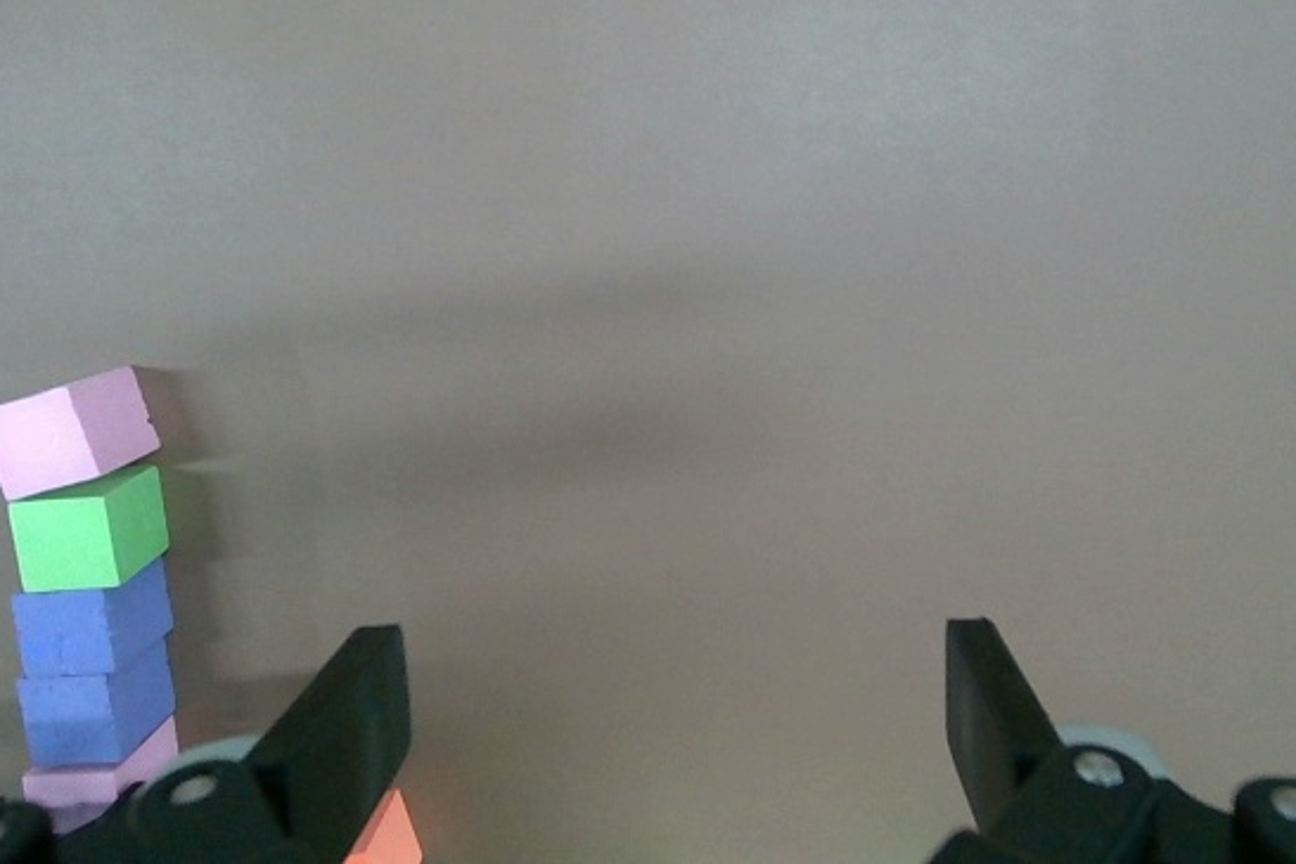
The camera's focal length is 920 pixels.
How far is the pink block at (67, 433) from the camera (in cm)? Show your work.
Physical size ≈ 5.8 cm
Endpoints: (54, 390), (82, 481)
Size in pixels = √((82 - 54)² + (481 - 390)²) = 95 px
Distance = focal length · physical size / size in pixels = 920 · 5.8 / 95 = 56.2 cm
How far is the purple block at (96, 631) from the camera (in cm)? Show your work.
Physical size ≈ 5.7 cm
Endpoints: (86, 589), (108, 674)
Size in pixels = √((108 - 86)² + (674 - 589)²) = 88 px
Distance = focal length · physical size / size in pixels = 920 · 5.7 / 88 = 59.6 cm
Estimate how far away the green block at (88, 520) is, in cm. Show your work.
Physical size ≈ 6.5 cm
Endpoints: (82, 485), (101, 585)
Size in pixels = √((101 - 82)² + (585 - 485)²) = 102 px
Distance = focal length · physical size / size in pixels = 920 · 6.5 / 102 = 58.6 cm
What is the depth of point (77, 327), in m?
0.612
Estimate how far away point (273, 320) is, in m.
0.610
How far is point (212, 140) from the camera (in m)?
0.593
